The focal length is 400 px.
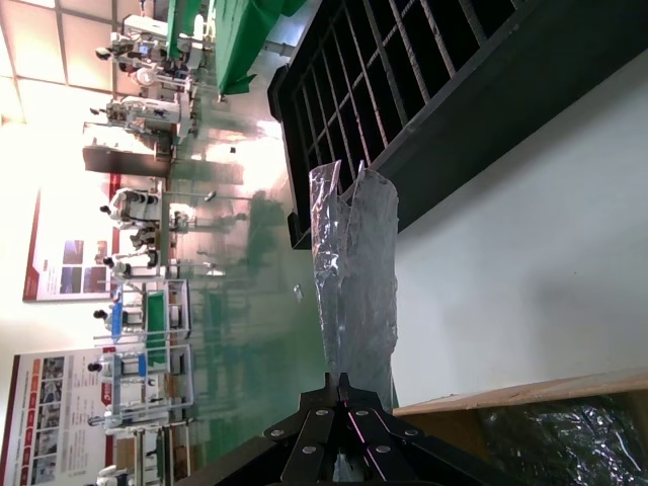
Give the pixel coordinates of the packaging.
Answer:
(355, 253)

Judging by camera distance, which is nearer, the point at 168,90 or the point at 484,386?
the point at 484,386

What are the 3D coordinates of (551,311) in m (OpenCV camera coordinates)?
(0.243, 0.074, 0.417)

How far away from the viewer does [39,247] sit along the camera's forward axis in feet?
20.215

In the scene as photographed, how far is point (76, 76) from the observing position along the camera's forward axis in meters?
6.027

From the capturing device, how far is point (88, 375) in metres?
5.850

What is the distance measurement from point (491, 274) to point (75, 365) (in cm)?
684.6

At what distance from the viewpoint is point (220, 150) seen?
15.772 feet

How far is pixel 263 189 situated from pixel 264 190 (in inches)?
1.23

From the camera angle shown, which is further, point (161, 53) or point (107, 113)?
point (107, 113)

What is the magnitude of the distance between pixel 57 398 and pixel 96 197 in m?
3.142

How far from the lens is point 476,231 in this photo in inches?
20.01

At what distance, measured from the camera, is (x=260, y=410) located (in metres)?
3.556

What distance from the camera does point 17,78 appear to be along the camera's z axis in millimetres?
5892

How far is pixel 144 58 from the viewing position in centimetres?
523.8

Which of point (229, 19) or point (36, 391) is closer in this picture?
point (229, 19)

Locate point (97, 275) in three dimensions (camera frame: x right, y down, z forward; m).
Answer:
(-3.581, 0.557, 6.316)

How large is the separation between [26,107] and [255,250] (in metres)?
5.269
